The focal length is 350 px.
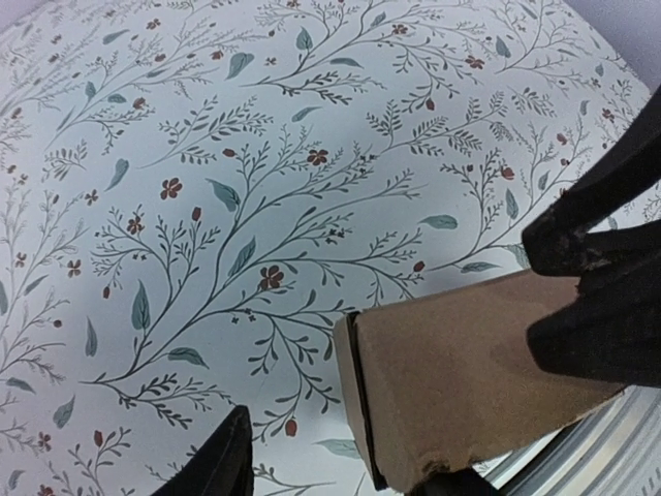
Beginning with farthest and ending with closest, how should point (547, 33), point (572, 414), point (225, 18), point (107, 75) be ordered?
1. point (547, 33)
2. point (225, 18)
3. point (107, 75)
4. point (572, 414)

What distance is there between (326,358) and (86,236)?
0.190 m

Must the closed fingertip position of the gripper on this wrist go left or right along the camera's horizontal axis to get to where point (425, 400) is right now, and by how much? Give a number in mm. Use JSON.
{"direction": "right", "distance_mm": 23}

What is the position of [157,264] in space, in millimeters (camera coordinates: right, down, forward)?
(-111, 14, 211)

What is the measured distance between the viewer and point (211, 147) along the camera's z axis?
23.7 cm

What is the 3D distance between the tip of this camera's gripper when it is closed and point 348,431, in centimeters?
11.1

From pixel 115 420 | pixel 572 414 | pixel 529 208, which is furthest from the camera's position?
pixel 529 208

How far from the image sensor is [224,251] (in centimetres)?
21.6

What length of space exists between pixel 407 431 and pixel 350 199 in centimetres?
17.3

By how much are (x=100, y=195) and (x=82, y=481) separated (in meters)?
0.209

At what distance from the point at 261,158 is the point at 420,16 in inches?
8.75

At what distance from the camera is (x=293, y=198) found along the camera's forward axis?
0.747 ft

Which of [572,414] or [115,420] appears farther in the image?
[115,420]

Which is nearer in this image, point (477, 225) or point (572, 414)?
point (572, 414)

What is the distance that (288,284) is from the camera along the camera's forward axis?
211mm

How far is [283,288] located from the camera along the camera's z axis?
0.211 metres

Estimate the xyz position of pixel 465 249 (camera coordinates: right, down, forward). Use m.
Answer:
(0.092, 0.004, 0.222)

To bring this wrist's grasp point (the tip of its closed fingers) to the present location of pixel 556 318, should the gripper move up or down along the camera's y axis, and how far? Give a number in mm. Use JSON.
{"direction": "up", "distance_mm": 39}

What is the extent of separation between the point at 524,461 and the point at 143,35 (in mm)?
486

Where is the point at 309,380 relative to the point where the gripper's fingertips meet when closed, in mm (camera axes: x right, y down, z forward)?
(-11, 28, 103)

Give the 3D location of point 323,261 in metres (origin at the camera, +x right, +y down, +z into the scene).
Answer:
(-0.002, 0.012, 0.216)

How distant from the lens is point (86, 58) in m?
0.266

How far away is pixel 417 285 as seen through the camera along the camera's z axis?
21.4 cm

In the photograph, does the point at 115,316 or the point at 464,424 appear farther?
the point at 115,316

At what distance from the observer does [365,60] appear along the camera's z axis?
0.267m

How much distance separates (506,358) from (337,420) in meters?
0.136

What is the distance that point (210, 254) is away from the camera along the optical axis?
21.5 centimetres
